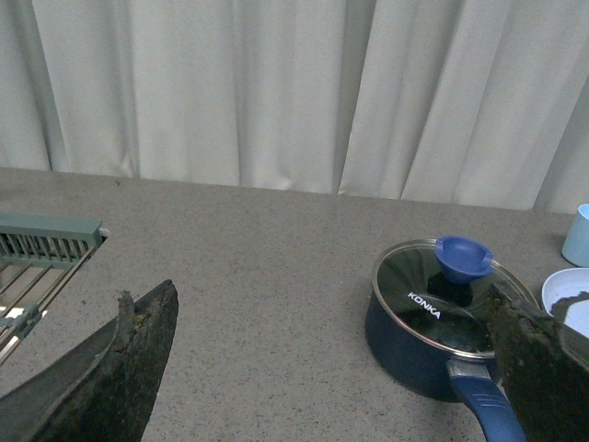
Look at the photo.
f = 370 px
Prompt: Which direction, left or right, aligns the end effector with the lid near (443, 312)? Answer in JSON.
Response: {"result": "right"}

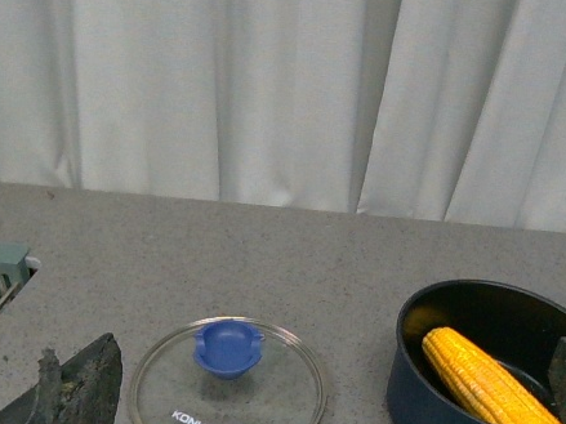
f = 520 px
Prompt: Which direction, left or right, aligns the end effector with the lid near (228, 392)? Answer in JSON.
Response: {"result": "left"}

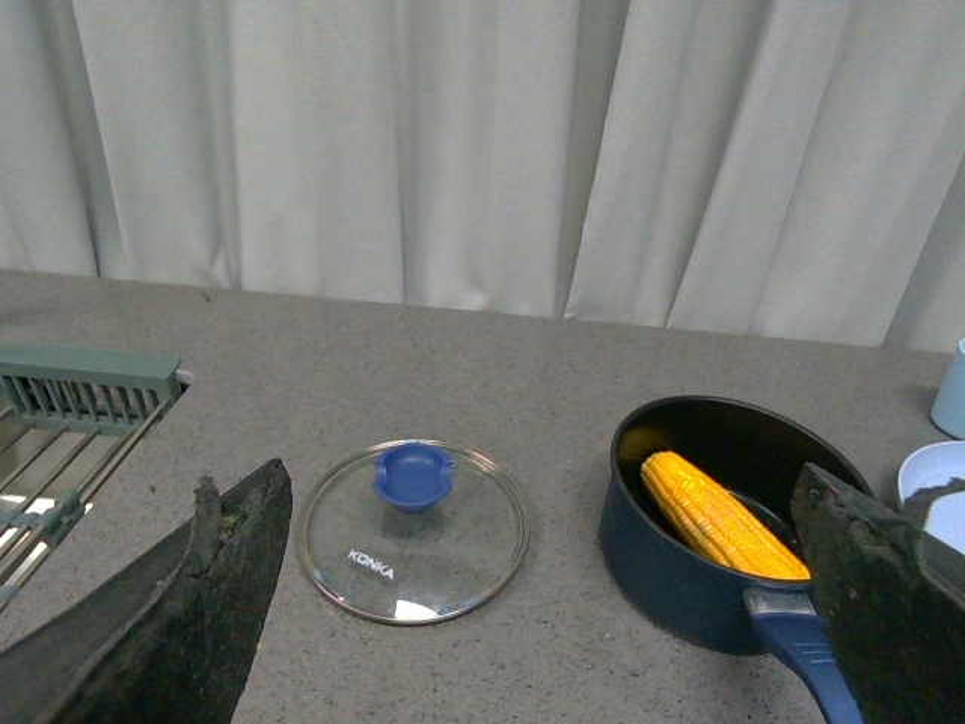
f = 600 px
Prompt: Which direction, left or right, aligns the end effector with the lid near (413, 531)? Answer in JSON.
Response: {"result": "left"}

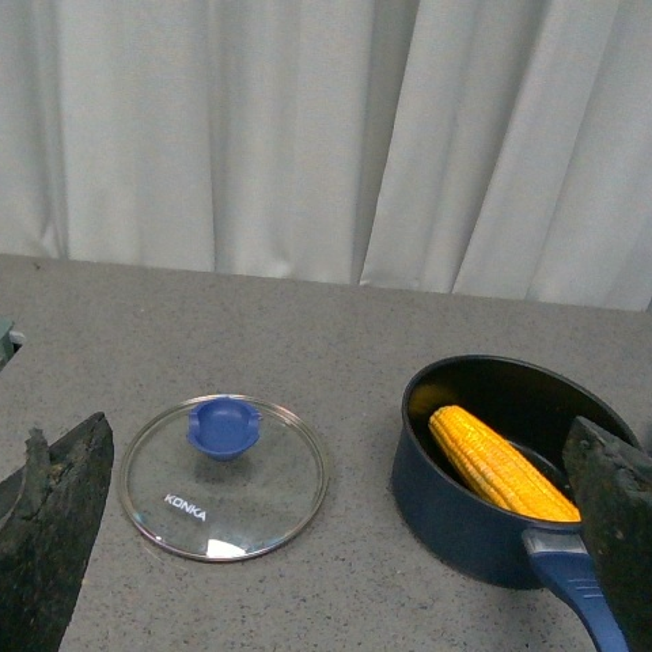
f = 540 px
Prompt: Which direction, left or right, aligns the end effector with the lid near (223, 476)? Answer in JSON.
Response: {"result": "left"}

